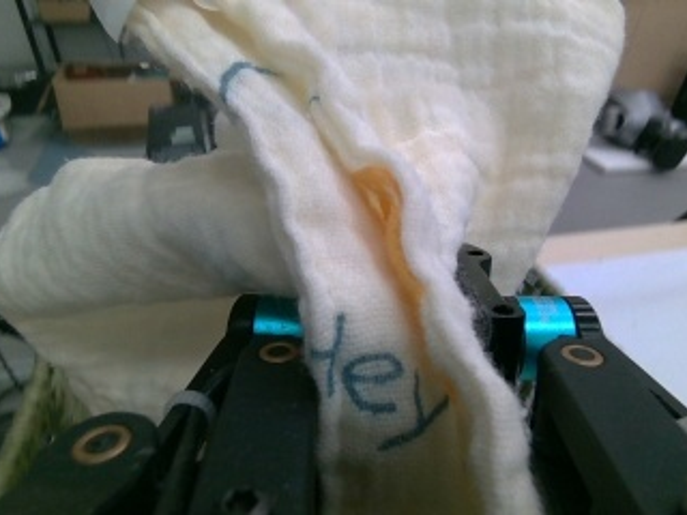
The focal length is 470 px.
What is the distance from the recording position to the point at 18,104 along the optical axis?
2.473 m

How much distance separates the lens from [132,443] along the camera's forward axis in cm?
5.7

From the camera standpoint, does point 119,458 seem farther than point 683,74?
No

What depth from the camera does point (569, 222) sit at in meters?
1.796

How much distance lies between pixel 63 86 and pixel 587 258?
2.316 metres

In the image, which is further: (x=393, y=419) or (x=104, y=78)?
(x=104, y=78)

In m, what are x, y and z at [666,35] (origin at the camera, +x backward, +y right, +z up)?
(-2.673, 1.908, 1.312)

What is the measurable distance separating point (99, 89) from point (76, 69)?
0.272 m

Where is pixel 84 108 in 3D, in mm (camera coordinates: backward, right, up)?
(-2148, -1179, 681)

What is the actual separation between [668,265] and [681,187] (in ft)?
6.682

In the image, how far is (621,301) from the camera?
0.426 meters

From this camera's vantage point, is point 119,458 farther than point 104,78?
No

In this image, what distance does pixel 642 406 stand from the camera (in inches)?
2.36

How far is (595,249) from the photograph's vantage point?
50.6 cm

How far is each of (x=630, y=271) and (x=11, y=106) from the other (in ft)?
9.707

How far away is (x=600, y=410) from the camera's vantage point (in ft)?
0.194

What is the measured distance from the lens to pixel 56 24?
97.38 inches
